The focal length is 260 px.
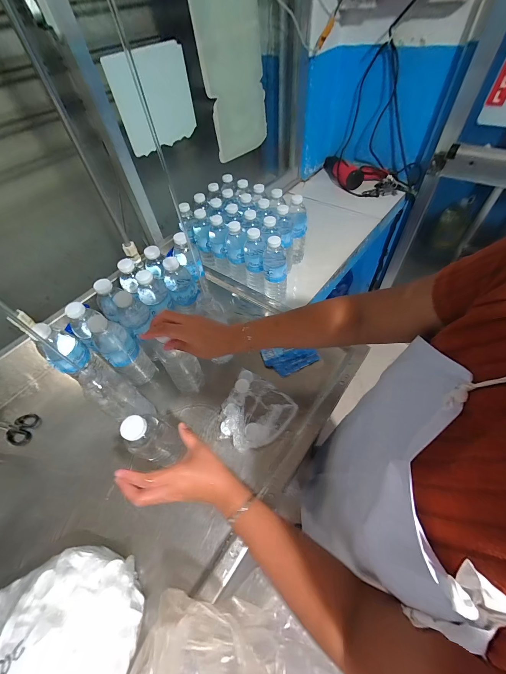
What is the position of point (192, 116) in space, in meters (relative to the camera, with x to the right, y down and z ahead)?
(-0.156, -0.571, 0.678)

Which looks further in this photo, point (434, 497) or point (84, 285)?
point (84, 285)

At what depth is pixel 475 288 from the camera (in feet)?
0.80

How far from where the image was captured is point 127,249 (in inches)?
22.68

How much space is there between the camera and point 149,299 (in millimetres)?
544

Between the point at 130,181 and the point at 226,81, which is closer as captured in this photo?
the point at 130,181

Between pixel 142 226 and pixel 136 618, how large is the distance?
2.630ft

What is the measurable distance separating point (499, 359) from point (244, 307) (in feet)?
1.84

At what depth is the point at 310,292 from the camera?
0.79m

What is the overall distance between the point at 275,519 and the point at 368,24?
1.35 meters

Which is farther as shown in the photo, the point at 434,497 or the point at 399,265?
the point at 399,265

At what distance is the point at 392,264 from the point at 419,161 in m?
0.49

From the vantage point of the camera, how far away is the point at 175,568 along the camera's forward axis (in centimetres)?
42.0

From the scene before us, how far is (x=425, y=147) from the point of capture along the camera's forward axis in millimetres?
988

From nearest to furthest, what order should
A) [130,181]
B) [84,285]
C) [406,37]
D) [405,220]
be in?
1. [130,181]
2. [84,285]
3. [406,37]
4. [405,220]

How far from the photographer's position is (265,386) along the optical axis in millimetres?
572

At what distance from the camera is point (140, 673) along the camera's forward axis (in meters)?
0.32

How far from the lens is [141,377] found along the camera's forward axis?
59.3cm

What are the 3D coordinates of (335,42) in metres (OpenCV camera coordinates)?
(0.264, -0.944, 0.840)

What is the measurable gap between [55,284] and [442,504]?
84.0cm

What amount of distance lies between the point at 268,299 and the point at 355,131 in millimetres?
905

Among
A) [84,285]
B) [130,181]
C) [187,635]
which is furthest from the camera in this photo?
[84,285]

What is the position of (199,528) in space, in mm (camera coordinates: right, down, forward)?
(-92, 330, 451)
